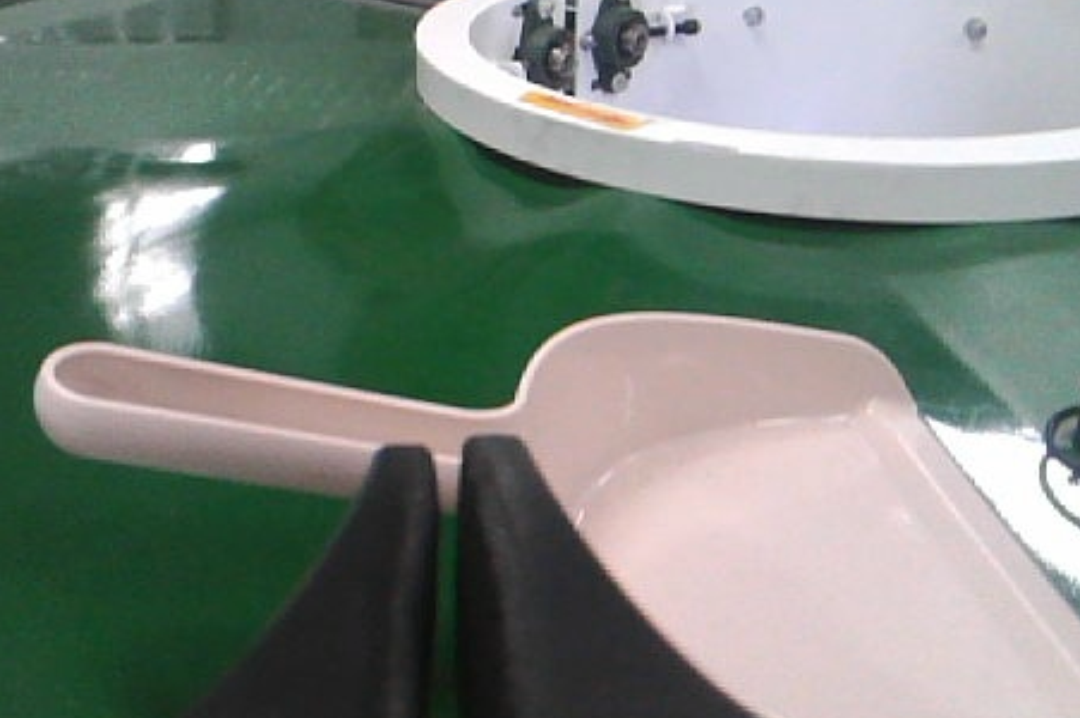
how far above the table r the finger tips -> 164 mm
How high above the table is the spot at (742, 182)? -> 21 mm
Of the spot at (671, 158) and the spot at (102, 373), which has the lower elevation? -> the spot at (671, 158)
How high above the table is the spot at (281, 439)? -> 78 mm
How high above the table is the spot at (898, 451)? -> 0 mm
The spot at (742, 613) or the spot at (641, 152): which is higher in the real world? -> the spot at (641, 152)
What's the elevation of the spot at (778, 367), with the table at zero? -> 24 mm
